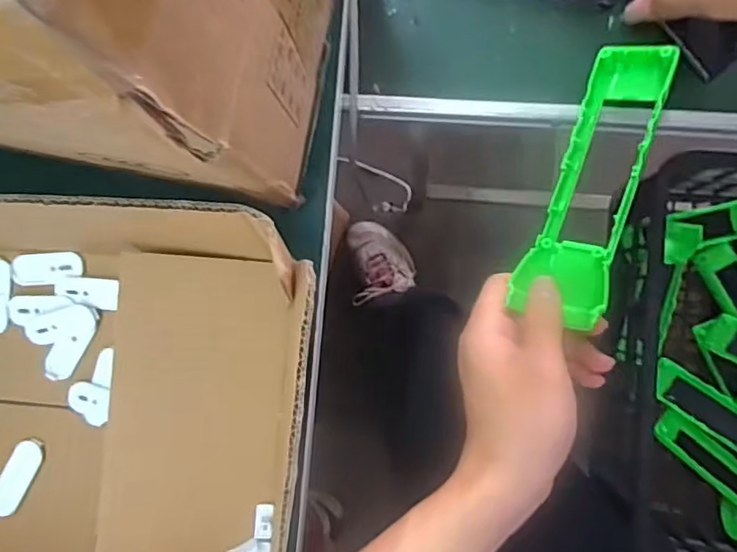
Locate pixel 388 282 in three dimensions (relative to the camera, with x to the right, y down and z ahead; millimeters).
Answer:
(36, 12, 1014)

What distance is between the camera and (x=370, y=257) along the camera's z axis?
104.1 centimetres

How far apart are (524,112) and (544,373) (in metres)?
0.174

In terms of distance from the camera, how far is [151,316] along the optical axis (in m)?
0.318

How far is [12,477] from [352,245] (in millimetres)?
774

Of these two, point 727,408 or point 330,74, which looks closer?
point 330,74

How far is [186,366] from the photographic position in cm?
34.1

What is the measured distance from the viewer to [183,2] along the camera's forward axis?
0.472 feet

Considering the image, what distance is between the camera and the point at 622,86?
342mm

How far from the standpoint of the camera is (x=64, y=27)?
0.104 m

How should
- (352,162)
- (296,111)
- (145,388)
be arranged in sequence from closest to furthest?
(296,111) < (145,388) < (352,162)

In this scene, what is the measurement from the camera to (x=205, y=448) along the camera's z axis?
354mm

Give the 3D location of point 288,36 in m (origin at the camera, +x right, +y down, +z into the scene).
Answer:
(-0.034, -0.102, 0.239)

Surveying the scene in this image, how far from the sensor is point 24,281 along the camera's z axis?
1.148 feet

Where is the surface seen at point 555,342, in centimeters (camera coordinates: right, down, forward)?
(10.0, 3.6, 30.9)

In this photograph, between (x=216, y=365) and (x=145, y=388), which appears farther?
(x=216, y=365)

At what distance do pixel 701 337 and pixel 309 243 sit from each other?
0.532m

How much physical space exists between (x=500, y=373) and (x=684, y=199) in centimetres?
50.5

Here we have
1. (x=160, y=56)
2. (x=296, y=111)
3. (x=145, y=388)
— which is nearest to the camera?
(x=160, y=56)

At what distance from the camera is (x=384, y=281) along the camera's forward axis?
1.014 meters

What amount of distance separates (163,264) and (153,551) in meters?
0.171

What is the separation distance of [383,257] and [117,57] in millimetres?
921

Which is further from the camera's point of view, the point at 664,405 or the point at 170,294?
the point at 664,405
